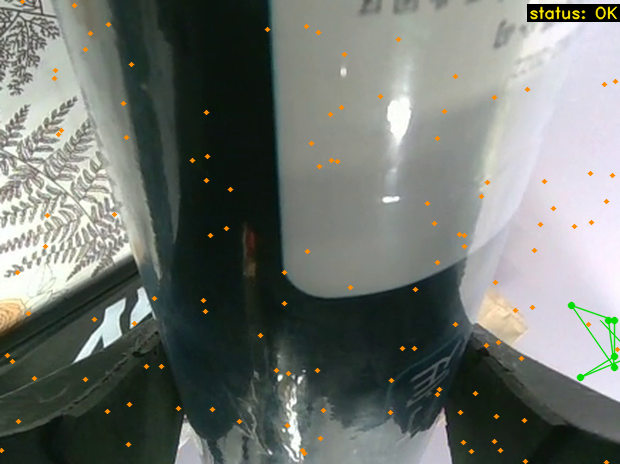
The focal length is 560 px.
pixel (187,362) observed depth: 0.100 m
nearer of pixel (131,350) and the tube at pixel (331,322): the tube at pixel (331,322)
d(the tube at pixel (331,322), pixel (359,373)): 0.014 m
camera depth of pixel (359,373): 0.092 m
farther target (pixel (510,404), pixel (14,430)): pixel (510,404)
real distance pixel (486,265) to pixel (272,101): 0.052 m
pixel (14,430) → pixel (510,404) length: 0.070 m
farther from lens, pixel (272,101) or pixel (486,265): pixel (486,265)
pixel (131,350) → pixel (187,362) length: 0.013 m
